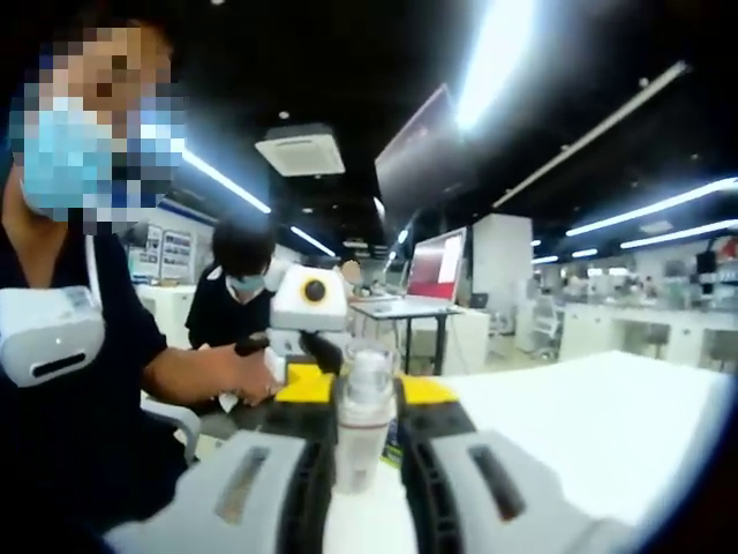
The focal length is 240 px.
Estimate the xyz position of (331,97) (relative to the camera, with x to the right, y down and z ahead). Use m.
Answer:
(-0.347, -1.666, 1.842)

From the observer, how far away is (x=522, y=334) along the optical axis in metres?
3.119

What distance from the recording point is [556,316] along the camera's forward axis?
246.0 cm

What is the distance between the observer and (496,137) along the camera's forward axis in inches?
88.76

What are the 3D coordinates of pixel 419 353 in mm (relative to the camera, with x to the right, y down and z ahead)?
(463, 733, 2077)

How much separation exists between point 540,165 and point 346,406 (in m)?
3.781

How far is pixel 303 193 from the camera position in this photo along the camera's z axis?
4.296 metres

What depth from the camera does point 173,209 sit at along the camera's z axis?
4.007 metres

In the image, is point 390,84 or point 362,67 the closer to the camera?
point 362,67

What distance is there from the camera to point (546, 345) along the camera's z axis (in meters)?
2.599

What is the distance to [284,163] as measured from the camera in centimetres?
285.2

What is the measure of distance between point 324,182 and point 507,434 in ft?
13.567

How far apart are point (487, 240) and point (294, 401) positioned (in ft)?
16.593

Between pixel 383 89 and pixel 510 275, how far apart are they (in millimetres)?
4003

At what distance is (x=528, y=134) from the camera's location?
198.7cm

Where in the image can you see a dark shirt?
(81,392)

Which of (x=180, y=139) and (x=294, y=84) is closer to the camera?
(x=294, y=84)
